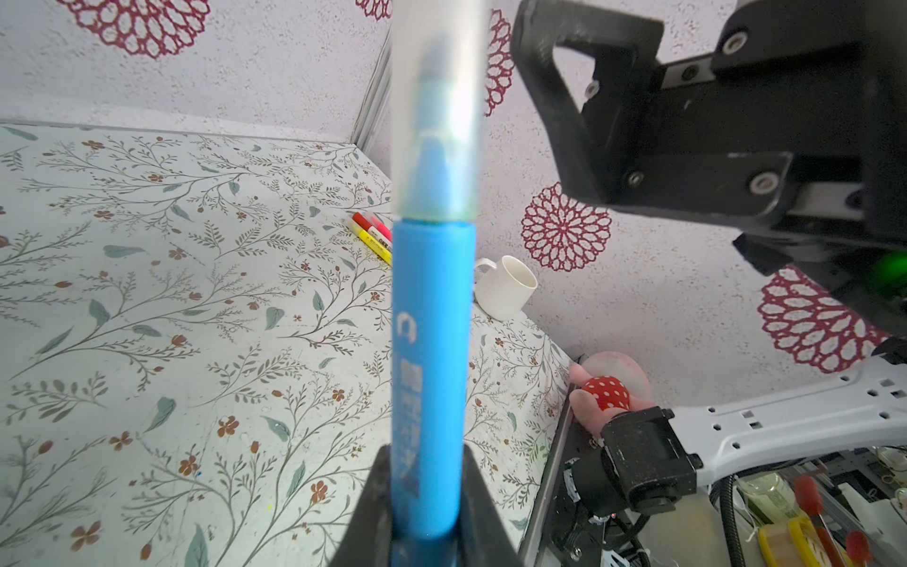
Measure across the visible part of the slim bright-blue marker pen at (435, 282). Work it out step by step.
Real size ≈ 1.4 cm
Endpoints: (393, 280), (472, 284)
Apparent size = √((472 - 393)² + (284 - 280)²) = 79 px
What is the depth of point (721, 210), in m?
0.11
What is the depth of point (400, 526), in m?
0.07
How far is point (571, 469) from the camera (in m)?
0.42
